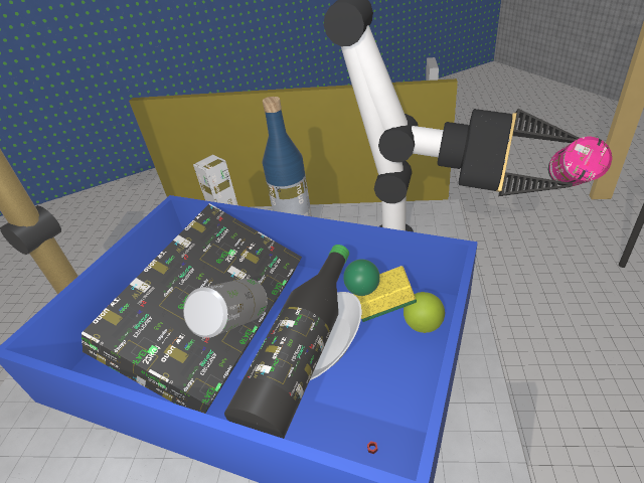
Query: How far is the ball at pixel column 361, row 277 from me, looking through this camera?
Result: ~26.2 inches.
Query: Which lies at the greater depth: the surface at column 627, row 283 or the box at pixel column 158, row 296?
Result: The surface at column 627, row 283.
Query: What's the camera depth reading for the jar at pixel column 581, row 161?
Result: ~25.2 inches.
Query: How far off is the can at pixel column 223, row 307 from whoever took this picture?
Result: ~23.0 inches.
